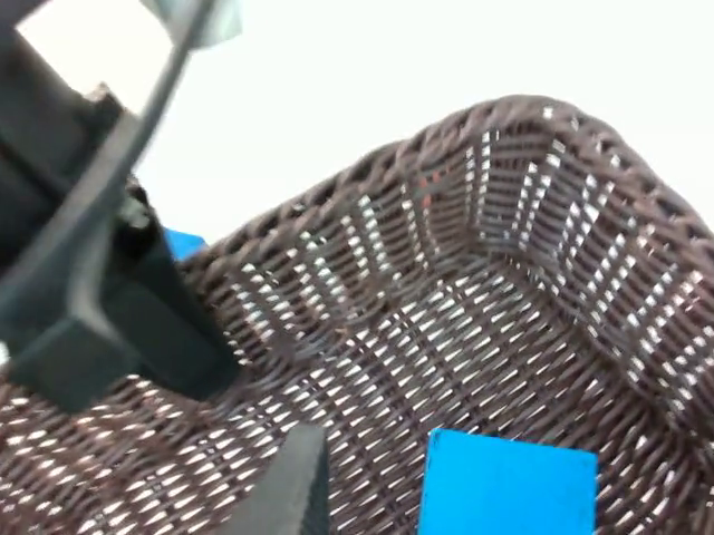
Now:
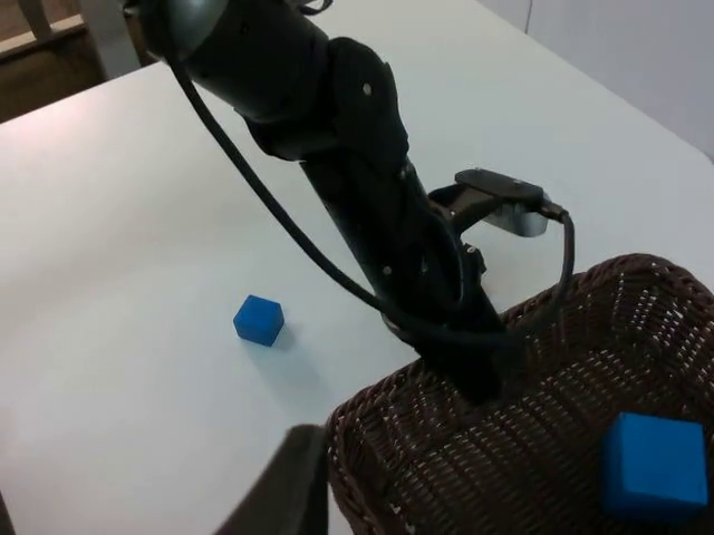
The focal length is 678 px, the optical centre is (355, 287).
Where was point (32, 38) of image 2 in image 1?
out of view
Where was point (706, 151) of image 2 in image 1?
out of view
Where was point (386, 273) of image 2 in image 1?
moved
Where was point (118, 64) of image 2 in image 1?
out of view
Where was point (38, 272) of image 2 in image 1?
out of view
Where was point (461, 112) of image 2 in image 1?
out of view
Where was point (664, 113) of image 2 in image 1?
out of view
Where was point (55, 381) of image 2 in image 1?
out of view
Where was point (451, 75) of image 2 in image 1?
out of view
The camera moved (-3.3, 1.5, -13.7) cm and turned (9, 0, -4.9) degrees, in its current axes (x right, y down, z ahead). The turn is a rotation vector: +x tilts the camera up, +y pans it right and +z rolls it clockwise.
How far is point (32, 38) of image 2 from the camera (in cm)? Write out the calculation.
Same point in image 1: out of view, so can't triangulate
Depth ≈ 221.3 cm
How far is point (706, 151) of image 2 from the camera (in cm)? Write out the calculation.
Same point in image 1: out of view, so can't triangulate
Depth ≈ 68.2 cm
